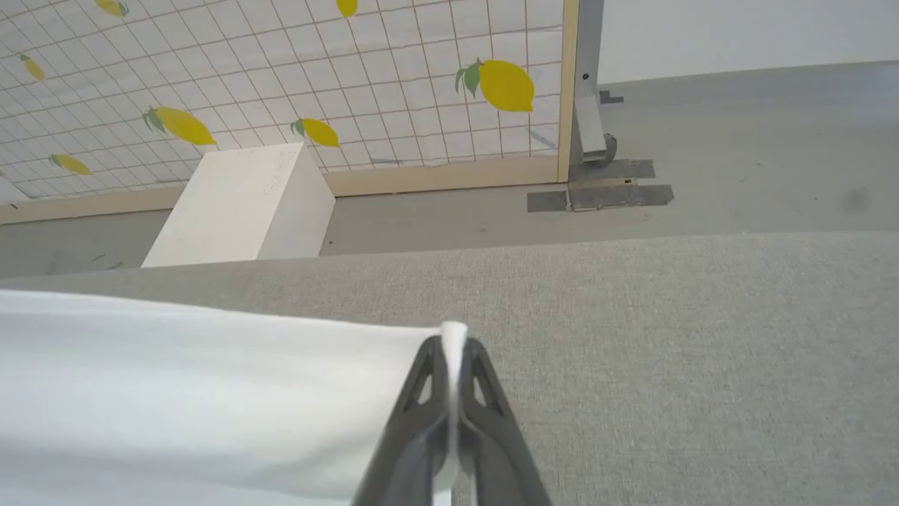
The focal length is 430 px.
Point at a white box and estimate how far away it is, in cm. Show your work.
Pixel: (246, 207)
Opposite edges: (174, 207), (334, 198)
Size in the image = √((334 − 174)² + (207 − 198)²) = 160 px
Actual size ≈ 29.3 cm
Depth = focal length × actual size / size in the image = 430 × 29.3 / 160 = 78.7 cm
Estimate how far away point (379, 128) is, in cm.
75.4
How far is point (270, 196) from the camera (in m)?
0.736
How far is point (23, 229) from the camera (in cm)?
113.4
